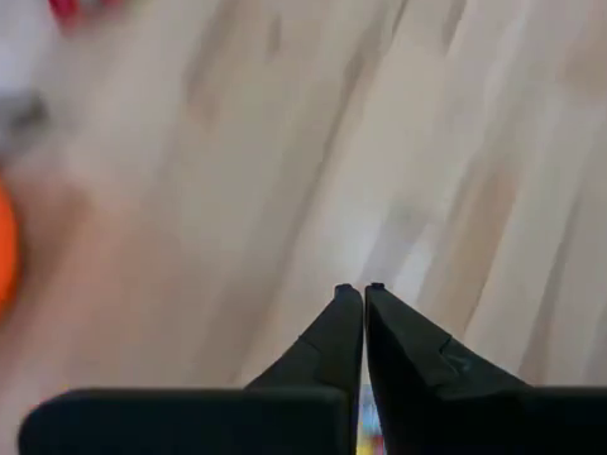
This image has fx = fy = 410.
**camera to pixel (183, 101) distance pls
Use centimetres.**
31

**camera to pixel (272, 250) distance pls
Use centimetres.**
29

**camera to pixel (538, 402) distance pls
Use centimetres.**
3

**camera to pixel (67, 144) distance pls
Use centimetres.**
30

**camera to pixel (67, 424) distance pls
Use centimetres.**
4

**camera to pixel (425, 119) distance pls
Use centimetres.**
31

